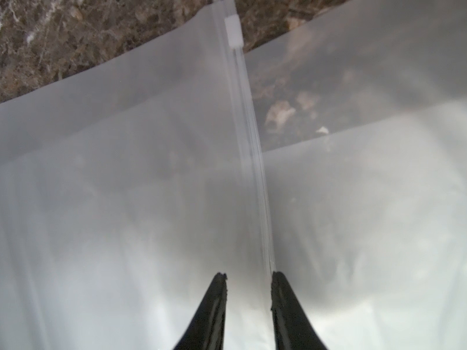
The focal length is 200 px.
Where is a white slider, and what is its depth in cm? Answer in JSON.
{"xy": [233, 31], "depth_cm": 10.5}
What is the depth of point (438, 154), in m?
0.083
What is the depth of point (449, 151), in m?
0.082
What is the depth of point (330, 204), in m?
0.098
